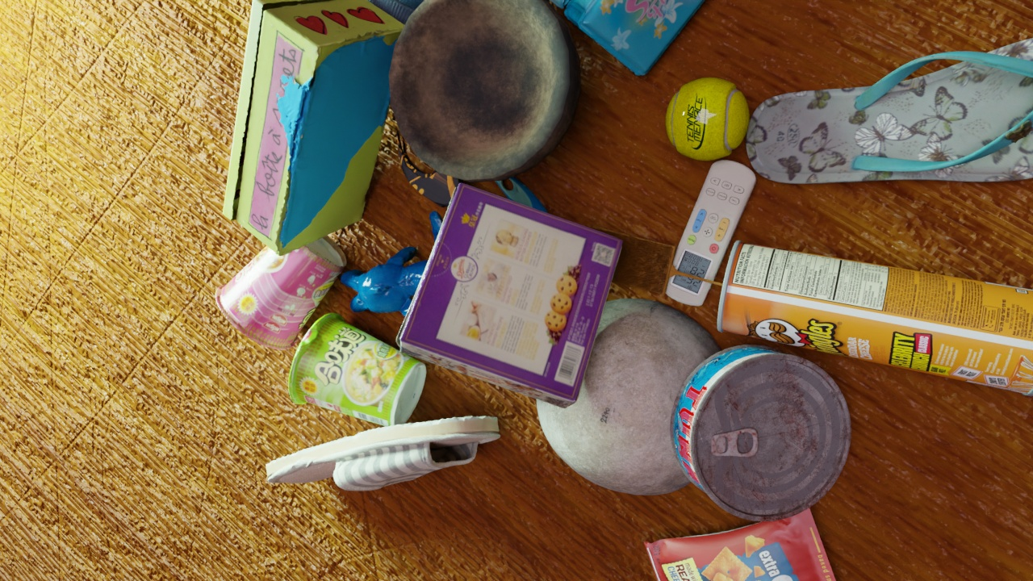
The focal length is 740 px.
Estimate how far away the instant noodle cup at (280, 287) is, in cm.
76.4
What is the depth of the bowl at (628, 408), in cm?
63.6
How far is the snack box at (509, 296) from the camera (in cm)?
60.2
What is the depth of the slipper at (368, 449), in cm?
72.3
